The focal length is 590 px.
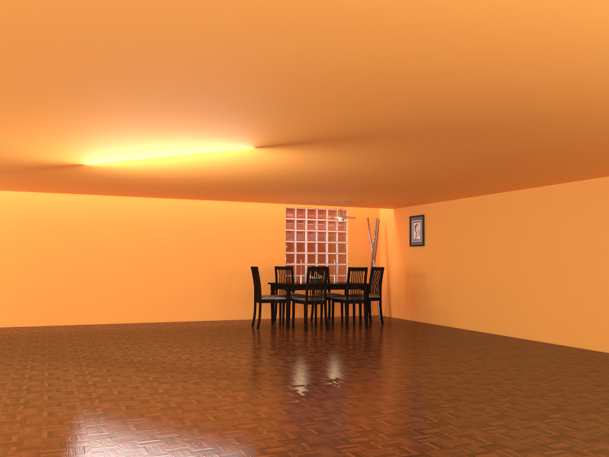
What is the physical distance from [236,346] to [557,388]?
3076mm

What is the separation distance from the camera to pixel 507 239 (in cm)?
709

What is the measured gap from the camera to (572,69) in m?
2.64

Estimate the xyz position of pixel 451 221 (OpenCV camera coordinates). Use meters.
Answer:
(2.00, -0.09, 8.06)

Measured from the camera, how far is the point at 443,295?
26.8 ft

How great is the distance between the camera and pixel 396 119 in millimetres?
3549

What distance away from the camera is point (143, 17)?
81.8 inches

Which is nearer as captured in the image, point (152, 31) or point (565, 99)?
point (152, 31)

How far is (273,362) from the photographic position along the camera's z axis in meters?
5.04

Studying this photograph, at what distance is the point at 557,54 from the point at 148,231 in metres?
6.72

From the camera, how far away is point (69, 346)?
586 centimetres

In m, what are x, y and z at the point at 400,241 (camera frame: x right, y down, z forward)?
(1.49, 0.20, 9.21)

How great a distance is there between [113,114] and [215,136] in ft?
2.58

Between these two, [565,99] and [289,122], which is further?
[289,122]

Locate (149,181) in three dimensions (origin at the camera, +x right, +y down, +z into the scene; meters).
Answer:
(-1.66, -0.51, 6.29)

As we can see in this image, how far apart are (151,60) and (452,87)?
143 cm

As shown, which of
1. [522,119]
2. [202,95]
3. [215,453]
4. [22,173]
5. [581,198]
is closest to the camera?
[215,453]

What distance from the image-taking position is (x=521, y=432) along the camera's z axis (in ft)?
9.89

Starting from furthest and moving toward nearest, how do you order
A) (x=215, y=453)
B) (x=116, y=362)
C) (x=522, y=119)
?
(x=116, y=362) → (x=522, y=119) → (x=215, y=453)

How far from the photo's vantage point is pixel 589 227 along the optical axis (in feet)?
19.8

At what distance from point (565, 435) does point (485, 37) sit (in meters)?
2.00

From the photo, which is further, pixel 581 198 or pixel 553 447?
pixel 581 198

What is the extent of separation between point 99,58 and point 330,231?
7.10 metres
